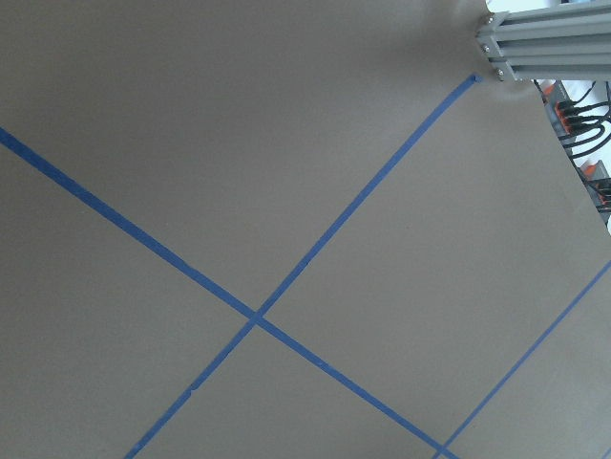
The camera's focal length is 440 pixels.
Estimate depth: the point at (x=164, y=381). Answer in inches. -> The point at (x=164, y=381) sits about 17.9 inches away.
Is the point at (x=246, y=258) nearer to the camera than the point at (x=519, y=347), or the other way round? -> That's the point at (x=246, y=258).
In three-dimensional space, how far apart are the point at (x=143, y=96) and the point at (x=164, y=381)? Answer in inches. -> Looks like 11.0 inches.
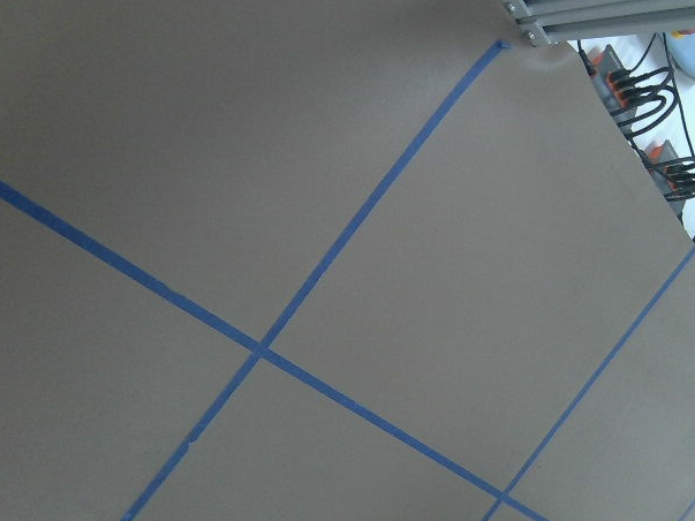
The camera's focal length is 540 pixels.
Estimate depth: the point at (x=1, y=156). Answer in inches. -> The point at (x=1, y=156) sits about 14.2 inches away.
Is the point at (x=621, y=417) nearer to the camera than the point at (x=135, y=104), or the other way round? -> That's the point at (x=135, y=104).
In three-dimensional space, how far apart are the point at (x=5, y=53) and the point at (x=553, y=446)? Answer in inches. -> Looks like 27.1 inches.
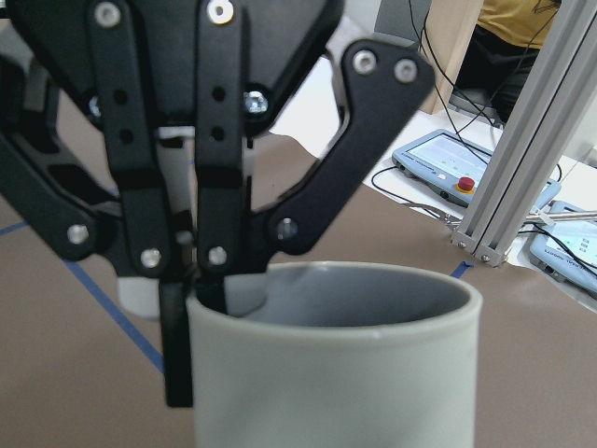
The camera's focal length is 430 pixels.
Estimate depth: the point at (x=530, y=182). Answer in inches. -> The point at (x=530, y=182) sits about 18.6 inches away.
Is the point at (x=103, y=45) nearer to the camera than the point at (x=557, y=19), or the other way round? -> That's the point at (x=103, y=45).
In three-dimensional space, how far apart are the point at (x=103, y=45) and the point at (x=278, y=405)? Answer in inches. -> Looks like 3.5 inches.
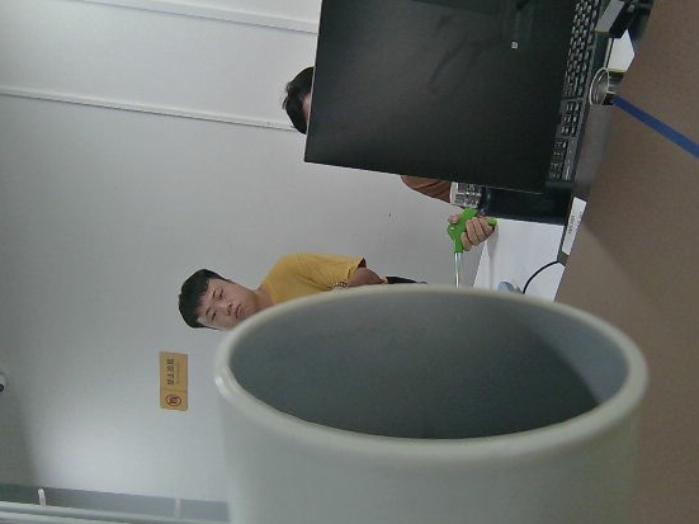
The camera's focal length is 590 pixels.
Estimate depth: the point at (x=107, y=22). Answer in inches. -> The point at (x=107, y=22) sits about 95.1 inches away.
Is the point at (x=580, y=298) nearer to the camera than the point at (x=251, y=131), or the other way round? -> That's the point at (x=580, y=298).
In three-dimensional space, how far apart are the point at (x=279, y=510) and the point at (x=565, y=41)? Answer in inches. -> Looks like 29.9 inches.
